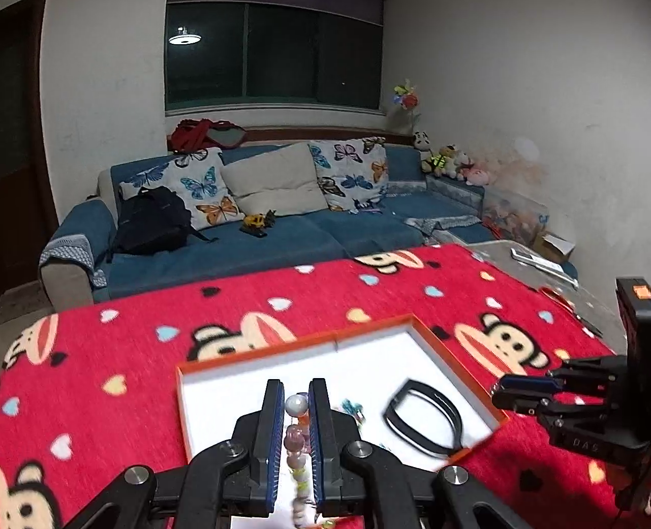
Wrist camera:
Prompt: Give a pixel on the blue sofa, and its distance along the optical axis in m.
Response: <298, 238>, 1.5 metres

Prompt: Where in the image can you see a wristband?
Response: <424, 421>

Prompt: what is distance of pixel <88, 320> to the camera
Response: 0.4 metres

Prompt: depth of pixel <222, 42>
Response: 2.0 metres

